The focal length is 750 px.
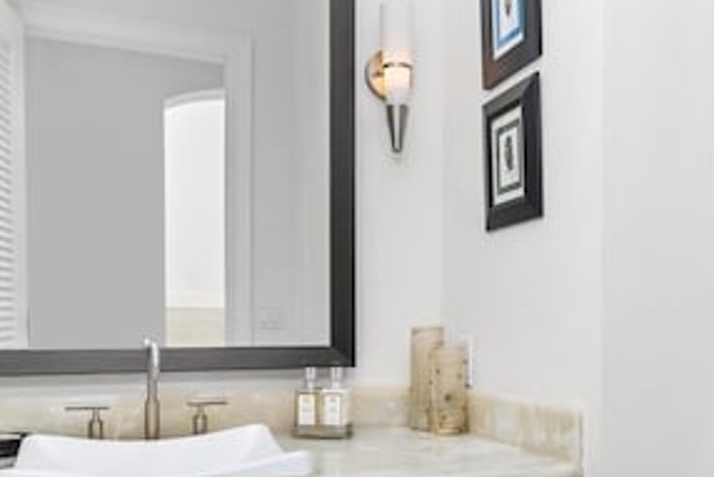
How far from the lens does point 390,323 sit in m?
1.87

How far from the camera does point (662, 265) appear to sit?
1.34m

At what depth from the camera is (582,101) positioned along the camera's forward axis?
4.55 ft

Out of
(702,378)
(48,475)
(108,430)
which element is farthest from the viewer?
(108,430)

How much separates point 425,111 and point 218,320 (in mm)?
745

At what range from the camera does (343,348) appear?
1.81 metres

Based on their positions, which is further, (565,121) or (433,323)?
(433,323)

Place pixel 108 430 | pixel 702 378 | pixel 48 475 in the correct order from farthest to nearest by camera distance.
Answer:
1. pixel 108 430
2. pixel 702 378
3. pixel 48 475

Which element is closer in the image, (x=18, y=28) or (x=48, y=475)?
(x=48, y=475)

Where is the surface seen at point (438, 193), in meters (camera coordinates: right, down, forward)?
(0.22, -0.11, 1.95)

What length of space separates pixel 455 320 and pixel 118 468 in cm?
84

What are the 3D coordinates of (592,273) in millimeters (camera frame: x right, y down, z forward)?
(426, 65, 1312)

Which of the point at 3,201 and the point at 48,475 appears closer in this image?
the point at 48,475

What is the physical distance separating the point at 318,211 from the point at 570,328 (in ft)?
2.45

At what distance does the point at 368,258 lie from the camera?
1886mm

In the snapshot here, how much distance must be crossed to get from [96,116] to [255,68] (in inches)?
15.2

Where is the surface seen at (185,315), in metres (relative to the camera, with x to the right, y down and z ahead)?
(-0.39, 0.19, 1.74)

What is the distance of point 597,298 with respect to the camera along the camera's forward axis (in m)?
1.29

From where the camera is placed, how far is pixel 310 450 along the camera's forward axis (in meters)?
1.52

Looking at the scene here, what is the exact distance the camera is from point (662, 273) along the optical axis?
1339 millimetres

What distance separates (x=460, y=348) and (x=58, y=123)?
1015 millimetres

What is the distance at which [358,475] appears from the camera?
1.23 m

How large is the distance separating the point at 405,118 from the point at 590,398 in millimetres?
905
